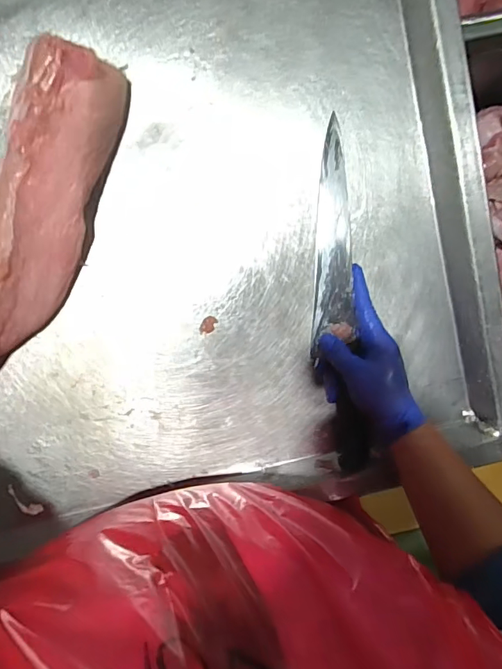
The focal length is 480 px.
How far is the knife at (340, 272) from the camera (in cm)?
49.9
